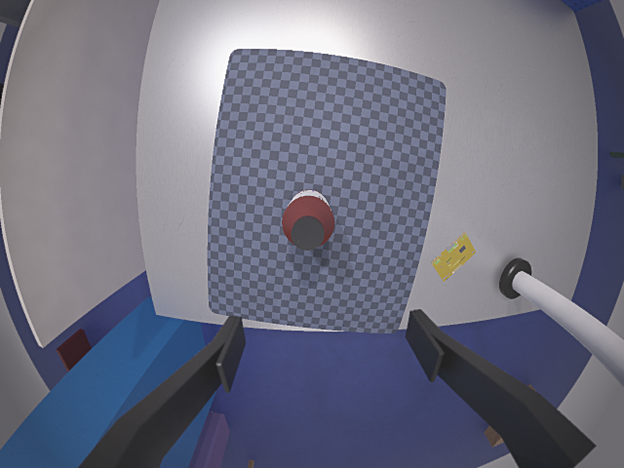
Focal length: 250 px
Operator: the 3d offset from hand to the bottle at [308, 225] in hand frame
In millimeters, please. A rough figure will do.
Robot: left 9 millimetres, then up 31 millimetres, then forward 113 millimetres
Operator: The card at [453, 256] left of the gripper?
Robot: no
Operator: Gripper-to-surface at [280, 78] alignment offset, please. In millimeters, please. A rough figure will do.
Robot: left 51 millimetres, then up 230 millimetres
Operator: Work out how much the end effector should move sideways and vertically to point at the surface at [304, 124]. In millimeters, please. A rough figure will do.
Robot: left 14 millimetres, then up 154 millimetres
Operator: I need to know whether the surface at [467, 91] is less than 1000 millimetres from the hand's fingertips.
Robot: yes
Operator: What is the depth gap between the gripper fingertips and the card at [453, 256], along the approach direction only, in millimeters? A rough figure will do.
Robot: 271 millimetres
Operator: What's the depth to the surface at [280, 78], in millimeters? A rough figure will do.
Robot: 331 millimetres
